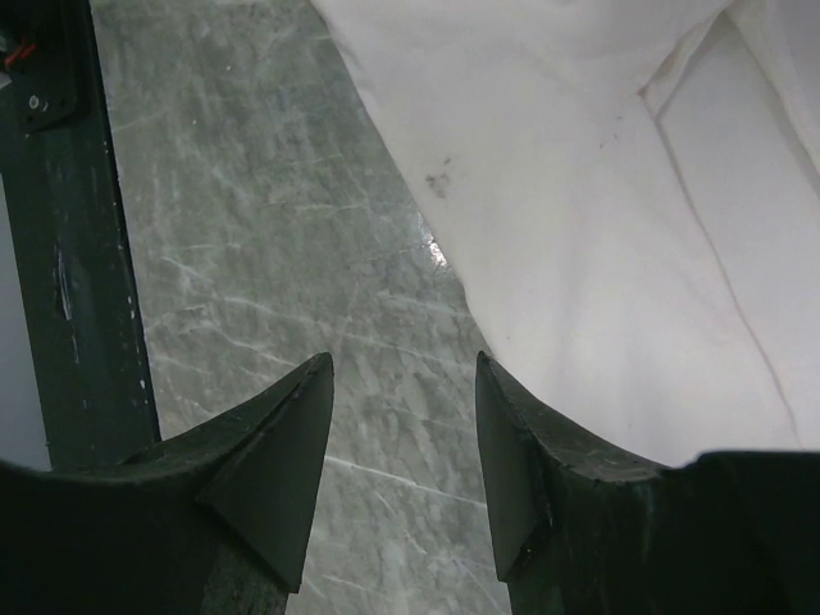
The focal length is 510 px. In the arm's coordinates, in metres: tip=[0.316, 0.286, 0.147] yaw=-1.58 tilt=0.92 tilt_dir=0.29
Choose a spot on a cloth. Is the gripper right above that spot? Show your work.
Cloth: pixel (514, 109)
Where the gripper would land: (496, 337)
Offset right in the image ≈ 0.011 m
Offset up in the image ≈ 0.116 m
Image right, in the arm's axes = (cos(yaw), sin(yaw)) = (cos(-1.58), sin(-1.58)) = (-0.009, -1.000)
Image up, in the arm's axes = (-sin(yaw), cos(yaw)) = (1.000, -0.009)
Move = offset right × image right + offset up × image up = 0.011 × (-0.009, -1.000) + 0.116 × (1.000, -0.009) = (0.116, -0.012) m
New position = tip + move = (0.316, 0.286) + (0.116, -0.012) = (0.432, 0.274) m
Length of the move = √(0.116² + (-0.012)²) = 0.117 m
Lined up (within 0.02 m)? 0.117 ≥ 0.02, so no
